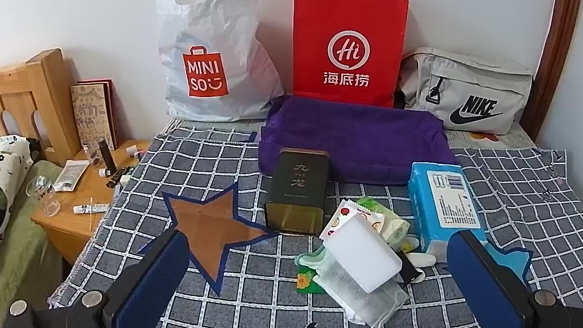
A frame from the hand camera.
If you rotated this photo by 180 degrees, would the white sponge block at (361, 254) be the higher of the two, compared with the blue tissue pack?
yes

Splitting the image down the middle and listing items per half, on which half's list, right or left, does the blue tissue pack not appear?
left

